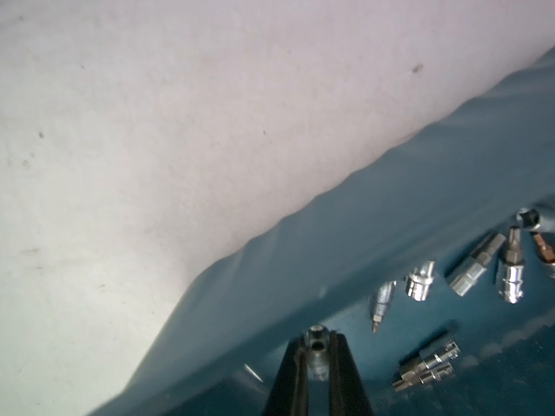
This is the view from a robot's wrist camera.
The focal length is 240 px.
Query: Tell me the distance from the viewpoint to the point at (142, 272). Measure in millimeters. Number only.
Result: 116
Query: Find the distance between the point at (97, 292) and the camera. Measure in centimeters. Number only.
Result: 12.0
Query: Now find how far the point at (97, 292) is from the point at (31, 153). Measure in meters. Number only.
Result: 0.060
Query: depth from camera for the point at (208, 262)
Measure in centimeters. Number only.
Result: 11.3
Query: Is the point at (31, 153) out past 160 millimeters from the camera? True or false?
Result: False.
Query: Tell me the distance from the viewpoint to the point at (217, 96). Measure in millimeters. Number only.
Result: 85
